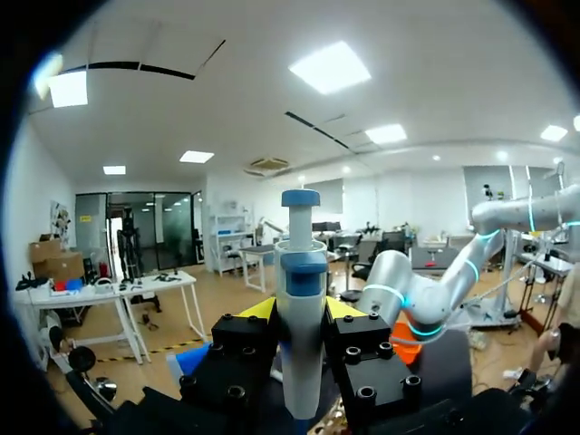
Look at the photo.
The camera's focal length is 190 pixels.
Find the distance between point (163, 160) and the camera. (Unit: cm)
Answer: 313.3 centimeters
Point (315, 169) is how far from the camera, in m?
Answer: 4.706 meters
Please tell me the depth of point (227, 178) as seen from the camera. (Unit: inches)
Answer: 196.3 inches
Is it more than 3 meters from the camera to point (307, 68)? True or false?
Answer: false
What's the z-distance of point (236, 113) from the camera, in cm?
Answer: 206.1 centimeters
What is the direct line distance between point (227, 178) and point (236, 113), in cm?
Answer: 315.9 centimeters
